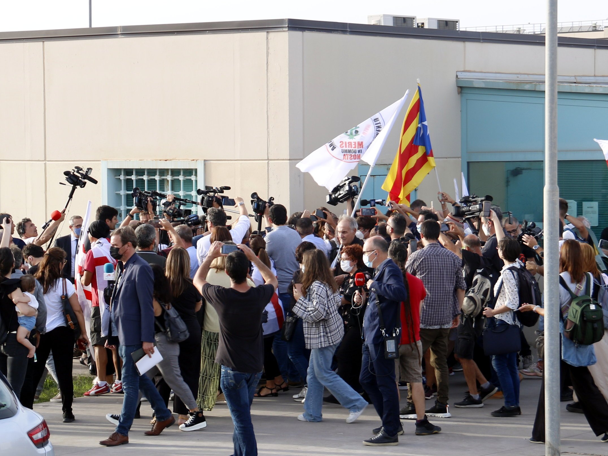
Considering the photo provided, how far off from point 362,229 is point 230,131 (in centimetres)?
459

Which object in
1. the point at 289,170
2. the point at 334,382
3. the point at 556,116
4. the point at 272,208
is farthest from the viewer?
the point at 289,170

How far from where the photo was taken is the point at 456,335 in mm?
12662

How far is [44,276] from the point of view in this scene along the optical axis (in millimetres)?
11967

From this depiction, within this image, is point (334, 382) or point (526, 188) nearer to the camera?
point (334, 382)

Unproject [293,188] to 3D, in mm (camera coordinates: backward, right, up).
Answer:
(-17648, -146, 553)

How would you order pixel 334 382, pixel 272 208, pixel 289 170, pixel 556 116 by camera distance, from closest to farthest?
pixel 556 116 → pixel 334 382 → pixel 272 208 → pixel 289 170

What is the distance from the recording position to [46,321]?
11852 mm

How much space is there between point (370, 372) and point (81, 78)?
9645 mm

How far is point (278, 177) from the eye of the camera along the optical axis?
17.7 meters

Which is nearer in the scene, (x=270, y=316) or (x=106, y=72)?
(x=270, y=316)

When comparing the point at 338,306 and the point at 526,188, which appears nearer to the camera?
the point at 338,306

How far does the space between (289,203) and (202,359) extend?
540 centimetres

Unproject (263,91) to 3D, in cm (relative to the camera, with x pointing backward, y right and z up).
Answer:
(-1784, -58, 196)

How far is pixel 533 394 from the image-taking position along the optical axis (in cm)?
1375

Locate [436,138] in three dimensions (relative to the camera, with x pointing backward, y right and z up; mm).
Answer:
(-19855, 2095, 1424)

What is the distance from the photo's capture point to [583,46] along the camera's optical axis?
22.7 meters

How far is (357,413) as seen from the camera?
39.4 ft

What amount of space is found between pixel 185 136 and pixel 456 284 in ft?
23.3

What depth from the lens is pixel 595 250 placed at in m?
14.4

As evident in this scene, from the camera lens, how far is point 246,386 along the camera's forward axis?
31.2ft

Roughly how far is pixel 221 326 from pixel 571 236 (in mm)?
5950

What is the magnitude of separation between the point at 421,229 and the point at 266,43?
6.42 meters
